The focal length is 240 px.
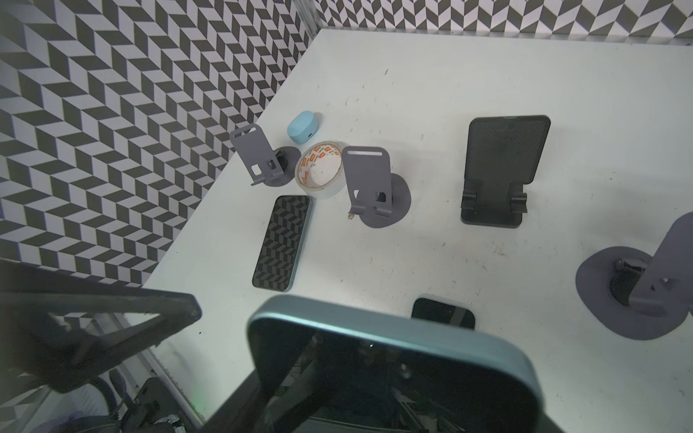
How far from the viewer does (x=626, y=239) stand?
0.258 m

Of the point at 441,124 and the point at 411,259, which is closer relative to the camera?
the point at 411,259

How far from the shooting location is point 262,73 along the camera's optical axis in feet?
1.835

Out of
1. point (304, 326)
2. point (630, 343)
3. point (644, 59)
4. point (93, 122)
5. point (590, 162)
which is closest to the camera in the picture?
point (304, 326)

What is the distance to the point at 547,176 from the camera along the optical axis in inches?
12.01

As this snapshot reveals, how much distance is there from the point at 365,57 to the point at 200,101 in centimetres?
34.2

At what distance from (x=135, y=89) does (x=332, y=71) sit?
343mm

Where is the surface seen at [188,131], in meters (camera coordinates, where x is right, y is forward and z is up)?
(-0.358, 0.477, 0.176)

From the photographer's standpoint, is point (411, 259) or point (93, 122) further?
point (93, 122)

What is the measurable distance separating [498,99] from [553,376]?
0.348 meters

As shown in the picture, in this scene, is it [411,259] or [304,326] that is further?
[411,259]

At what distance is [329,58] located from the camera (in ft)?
1.750

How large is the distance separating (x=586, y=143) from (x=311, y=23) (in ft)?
2.056

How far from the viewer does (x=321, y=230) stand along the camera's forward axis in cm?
37.5

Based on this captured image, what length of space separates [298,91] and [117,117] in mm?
308

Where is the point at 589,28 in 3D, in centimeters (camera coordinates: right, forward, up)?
(33.3, 36.6, 28.4)

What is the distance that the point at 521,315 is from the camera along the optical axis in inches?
10.27

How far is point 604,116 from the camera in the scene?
31.2cm

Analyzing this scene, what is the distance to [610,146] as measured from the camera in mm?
297

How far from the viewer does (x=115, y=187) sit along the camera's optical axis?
1.370 feet

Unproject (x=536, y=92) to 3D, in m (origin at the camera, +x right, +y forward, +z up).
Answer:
(0.244, 0.355, 0.186)

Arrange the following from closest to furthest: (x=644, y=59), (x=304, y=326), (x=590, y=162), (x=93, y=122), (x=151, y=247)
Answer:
(x=304, y=326), (x=590, y=162), (x=644, y=59), (x=93, y=122), (x=151, y=247)

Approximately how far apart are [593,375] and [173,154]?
2.273 feet
